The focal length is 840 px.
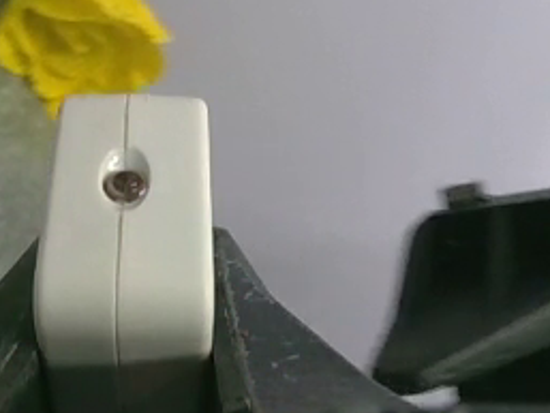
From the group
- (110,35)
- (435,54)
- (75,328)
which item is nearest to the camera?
(75,328)

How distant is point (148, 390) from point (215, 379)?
1.1 cm

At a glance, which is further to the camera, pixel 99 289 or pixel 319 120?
pixel 319 120

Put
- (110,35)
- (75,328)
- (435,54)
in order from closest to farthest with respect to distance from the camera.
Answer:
(75,328) → (110,35) → (435,54)

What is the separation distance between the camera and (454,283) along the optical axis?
0.753 feet

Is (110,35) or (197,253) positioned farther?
(110,35)

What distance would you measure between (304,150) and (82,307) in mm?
800

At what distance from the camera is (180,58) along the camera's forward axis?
88.7 cm

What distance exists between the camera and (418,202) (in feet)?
2.87

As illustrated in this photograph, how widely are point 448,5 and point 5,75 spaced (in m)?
0.47

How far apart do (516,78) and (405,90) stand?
10.9 centimetres

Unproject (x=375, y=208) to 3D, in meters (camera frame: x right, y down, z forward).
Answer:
(0.101, 0.001, 0.880)

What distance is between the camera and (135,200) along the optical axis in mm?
96

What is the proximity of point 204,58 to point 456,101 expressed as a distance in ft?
0.86

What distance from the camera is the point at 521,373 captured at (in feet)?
0.80

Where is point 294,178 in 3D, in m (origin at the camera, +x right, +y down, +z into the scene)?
(0.019, -0.030, 0.885)

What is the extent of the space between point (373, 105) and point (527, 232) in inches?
25.47

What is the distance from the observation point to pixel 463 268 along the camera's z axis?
23.6 centimetres

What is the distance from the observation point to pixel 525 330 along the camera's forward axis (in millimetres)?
192

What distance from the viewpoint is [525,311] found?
19.9cm

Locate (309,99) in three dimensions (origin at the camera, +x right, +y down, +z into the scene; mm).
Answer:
(34, -112, 877)

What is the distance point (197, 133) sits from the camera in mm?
102

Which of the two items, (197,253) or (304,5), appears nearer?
(197,253)
